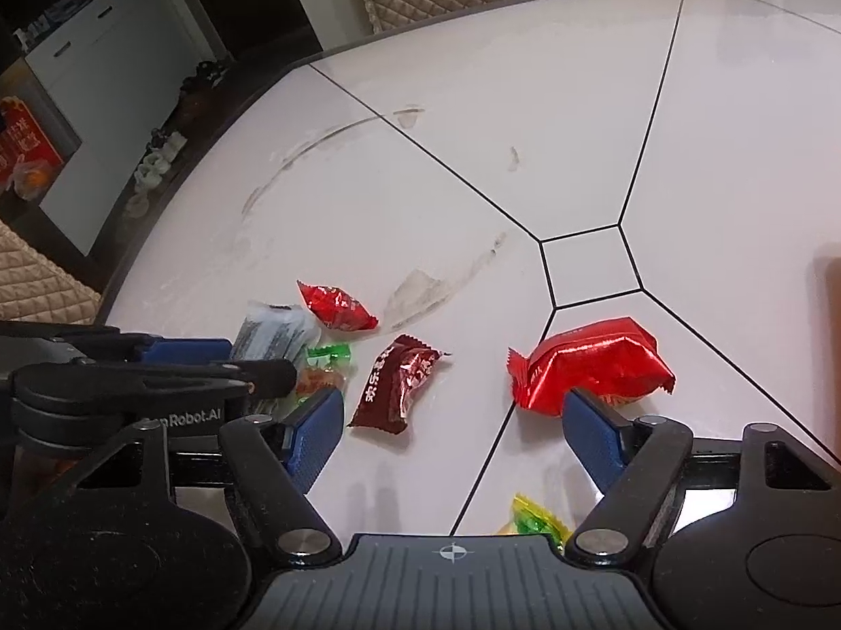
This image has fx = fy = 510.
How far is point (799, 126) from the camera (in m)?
0.28
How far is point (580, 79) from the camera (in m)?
0.36
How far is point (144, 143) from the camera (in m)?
2.12
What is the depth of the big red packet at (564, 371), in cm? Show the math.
True span ≈ 5.9 cm
Endpoints: (510, 382), (658, 352)
Span in the image = √((658 - 510)² + (382 - 352)²) = 151 px
Distance from the camera = focal length × true span / span in the image = 510 × 5.9 / 151 = 19.9 cm
